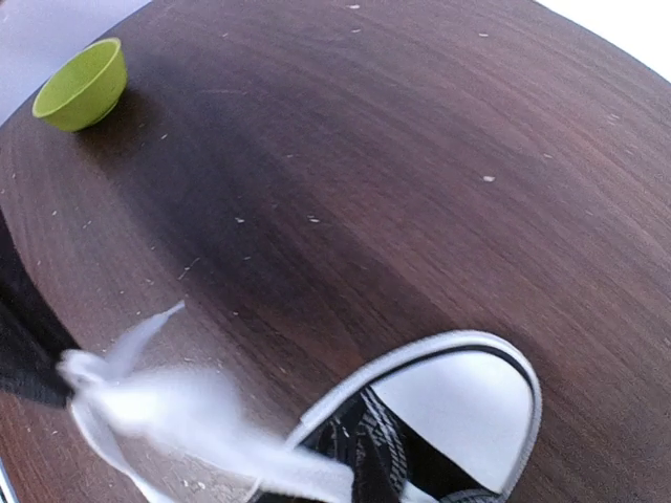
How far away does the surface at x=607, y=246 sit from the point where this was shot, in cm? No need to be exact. 18
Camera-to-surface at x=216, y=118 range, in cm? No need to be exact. 26
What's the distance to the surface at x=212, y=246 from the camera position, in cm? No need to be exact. 21
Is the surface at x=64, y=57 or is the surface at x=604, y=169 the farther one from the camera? surface at x=64, y=57
